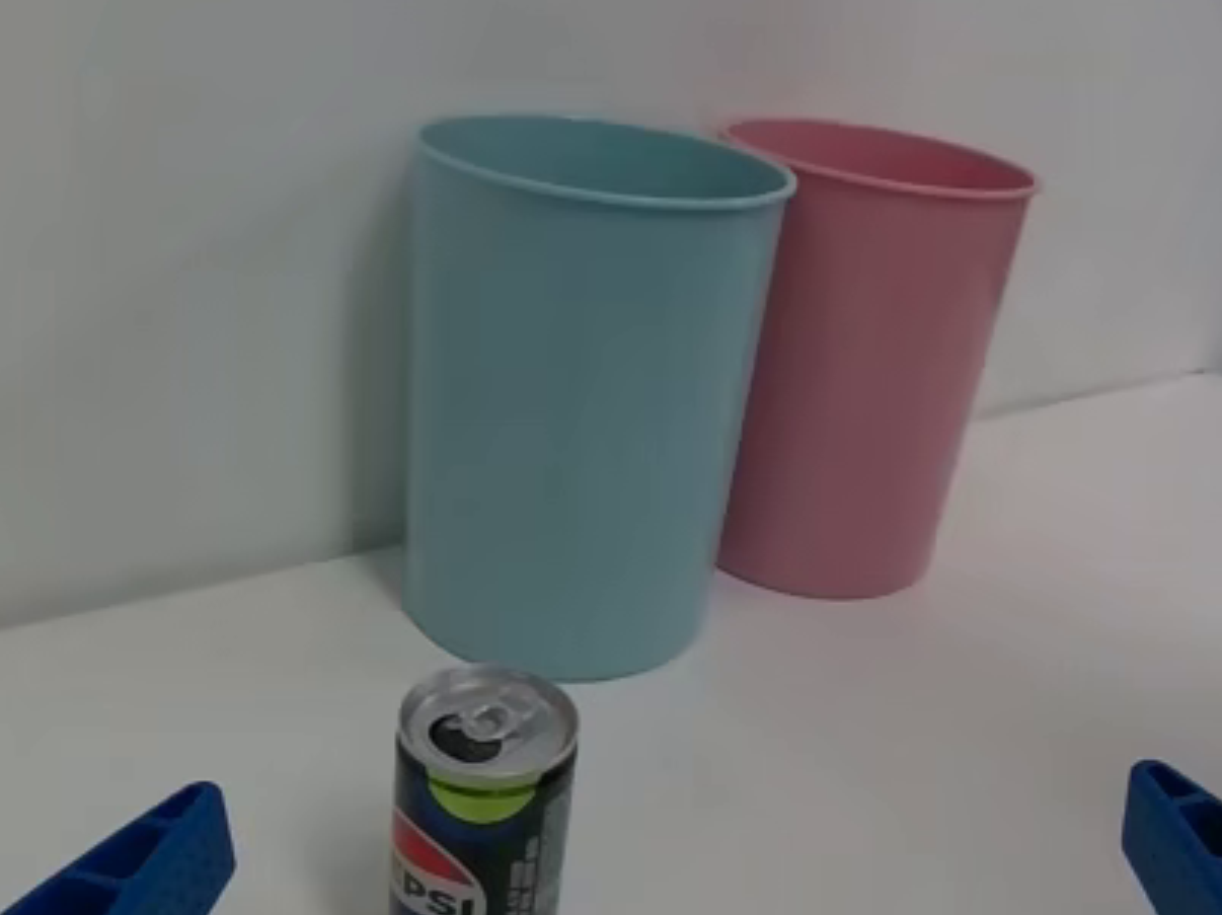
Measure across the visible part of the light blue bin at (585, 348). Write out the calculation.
Actual size ≈ 14.5 cm
Edge pixels: (412, 374), (740, 424)
Size in the image = sqrt((740 - 412)^2 + (424 - 374)^2) = 332 px
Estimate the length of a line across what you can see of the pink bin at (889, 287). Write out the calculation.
Actual size ≈ 26.6 cm
Edge pixels: (875, 595), (881, 129)
Size in the image = sqrt((881 - 875)^2 + (595 - 129)^2) = 466 px
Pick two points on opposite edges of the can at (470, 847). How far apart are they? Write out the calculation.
Actual size ≈ 5.0 cm
Edge pixels: (394, 843), (564, 854)
Size in the image = sqrt((564 - 394)^2 + (854 - 843)^2) = 170 px
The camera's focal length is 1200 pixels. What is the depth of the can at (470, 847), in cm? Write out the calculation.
Distance = focal length * actual size / size in the image = 1200 * 5.0 / 170 = 35.3 cm
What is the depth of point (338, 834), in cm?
43.8
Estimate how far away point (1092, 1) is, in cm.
78.6
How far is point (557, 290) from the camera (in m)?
0.464
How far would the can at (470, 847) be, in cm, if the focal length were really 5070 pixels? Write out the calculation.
Distance = focal length * actual size / size in the image = 5070 * 5.0 / 170 = 149.1 cm
